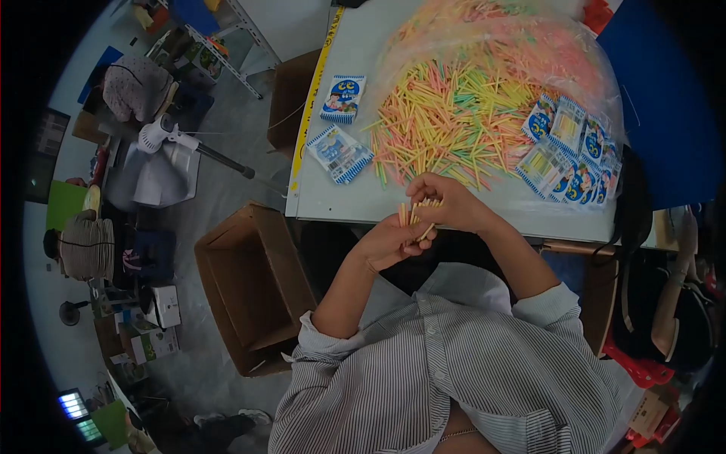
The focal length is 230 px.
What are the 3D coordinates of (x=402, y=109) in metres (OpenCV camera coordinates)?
(0.041, -0.223, 0.362)

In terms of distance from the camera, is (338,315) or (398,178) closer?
(338,315)

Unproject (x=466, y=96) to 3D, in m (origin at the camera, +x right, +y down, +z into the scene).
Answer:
(0.163, -0.262, 0.354)

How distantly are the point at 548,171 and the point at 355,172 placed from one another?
1.173 ft

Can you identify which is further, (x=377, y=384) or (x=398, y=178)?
(x=398, y=178)

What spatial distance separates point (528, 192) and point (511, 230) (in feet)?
0.57

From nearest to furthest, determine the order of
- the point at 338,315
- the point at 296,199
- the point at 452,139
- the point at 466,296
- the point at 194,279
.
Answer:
the point at 338,315 < the point at 452,139 < the point at 296,199 < the point at 466,296 < the point at 194,279

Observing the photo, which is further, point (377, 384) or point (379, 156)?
point (379, 156)

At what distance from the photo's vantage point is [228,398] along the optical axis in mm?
1095

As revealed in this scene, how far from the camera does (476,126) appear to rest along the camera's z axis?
1.169 ft

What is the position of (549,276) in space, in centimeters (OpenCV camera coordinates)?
(24.1, 5.6, 26.0)

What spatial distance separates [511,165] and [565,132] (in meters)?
0.14

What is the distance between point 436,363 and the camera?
0.24m

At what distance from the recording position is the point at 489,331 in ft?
0.88

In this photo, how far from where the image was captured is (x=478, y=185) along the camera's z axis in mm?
366

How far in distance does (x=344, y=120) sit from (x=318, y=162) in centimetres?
9.2

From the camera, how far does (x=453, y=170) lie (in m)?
0.37

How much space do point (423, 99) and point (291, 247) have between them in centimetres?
59.7

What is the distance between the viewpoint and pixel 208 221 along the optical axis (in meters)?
1.17

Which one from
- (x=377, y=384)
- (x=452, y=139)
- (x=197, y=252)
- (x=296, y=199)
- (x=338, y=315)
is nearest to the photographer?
(x=377, y=384)

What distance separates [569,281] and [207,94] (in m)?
2.39

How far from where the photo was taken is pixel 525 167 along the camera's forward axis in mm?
353

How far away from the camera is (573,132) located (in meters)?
0.29
